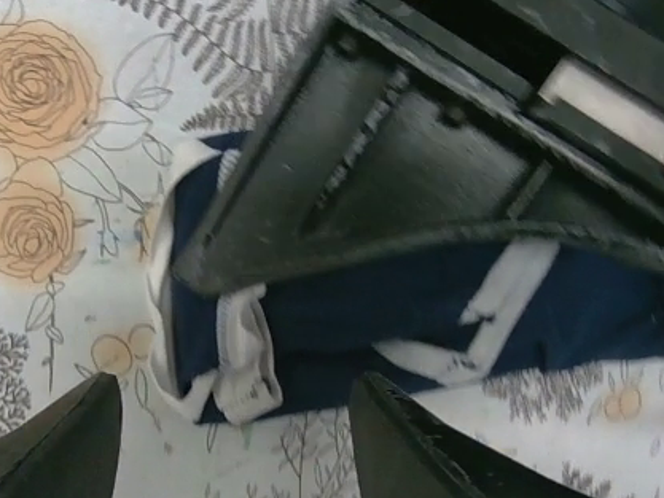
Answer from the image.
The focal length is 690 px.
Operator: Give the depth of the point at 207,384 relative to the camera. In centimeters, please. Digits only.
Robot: 19.1
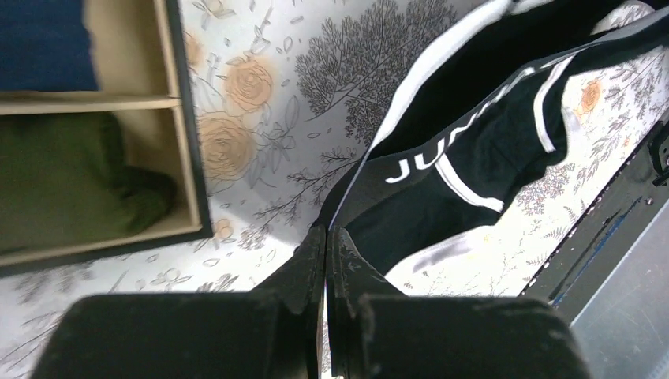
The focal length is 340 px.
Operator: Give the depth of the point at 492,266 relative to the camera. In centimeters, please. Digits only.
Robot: 33.8
